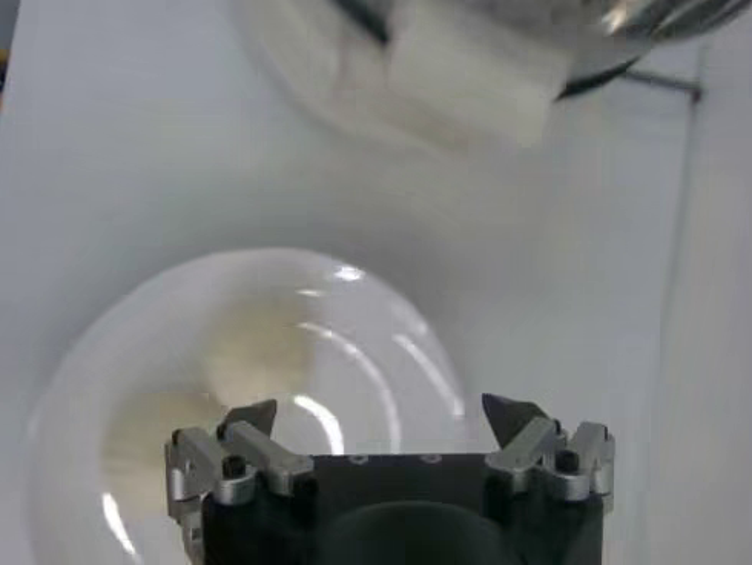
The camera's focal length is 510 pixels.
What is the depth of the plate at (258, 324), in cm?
34.1
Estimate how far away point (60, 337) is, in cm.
33.8
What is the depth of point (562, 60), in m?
0.226
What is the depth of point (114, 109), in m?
0.347
